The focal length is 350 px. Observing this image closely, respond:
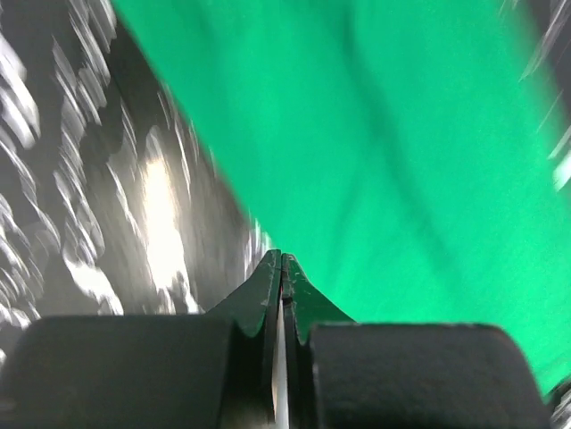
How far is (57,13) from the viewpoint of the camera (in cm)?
20.1

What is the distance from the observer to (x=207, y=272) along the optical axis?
9.72 inches

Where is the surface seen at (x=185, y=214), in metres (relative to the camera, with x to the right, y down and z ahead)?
(-0.069, -0.002, 0.236)

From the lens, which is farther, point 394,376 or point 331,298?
point 331,298

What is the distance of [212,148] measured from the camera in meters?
0.227

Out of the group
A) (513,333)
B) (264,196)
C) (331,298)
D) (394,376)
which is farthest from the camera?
(513,333)

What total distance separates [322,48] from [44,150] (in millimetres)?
186

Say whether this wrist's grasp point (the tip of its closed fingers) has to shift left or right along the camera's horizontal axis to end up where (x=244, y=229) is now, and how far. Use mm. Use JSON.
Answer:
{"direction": "left", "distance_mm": 28}

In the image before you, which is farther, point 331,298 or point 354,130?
point 331,298

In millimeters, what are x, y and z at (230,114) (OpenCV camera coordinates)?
(-36, -65, 220)

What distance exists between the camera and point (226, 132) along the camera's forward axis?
0.223 m

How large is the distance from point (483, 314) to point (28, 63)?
360mm

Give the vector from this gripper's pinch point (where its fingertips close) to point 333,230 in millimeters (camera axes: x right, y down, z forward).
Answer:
(34, -11, 94)

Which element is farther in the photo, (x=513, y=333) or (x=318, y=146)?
(x=513, y=333)

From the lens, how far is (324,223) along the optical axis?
0.242 meters

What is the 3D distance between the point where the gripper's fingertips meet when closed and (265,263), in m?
0.023

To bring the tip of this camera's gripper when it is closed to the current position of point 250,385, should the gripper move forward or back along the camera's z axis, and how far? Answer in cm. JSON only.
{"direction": "back", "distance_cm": 9.3}

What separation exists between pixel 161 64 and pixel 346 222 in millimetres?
156

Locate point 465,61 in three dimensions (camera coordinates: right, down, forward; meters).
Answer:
(0.117, -0.102, 0.225)

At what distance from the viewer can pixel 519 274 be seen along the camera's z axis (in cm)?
27.2

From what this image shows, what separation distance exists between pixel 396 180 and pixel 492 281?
0.117 metres

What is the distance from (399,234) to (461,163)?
2.59 inches

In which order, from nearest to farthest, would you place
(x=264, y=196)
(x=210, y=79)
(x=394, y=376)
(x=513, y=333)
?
(x=394, y=376), (x=210, y=79), (x=264, y=196), (x=513, y=333)

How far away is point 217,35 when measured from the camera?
0.208m

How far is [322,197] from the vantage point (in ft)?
0.779

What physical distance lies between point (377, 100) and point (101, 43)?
174mm

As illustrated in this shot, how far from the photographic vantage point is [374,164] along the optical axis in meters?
0.235
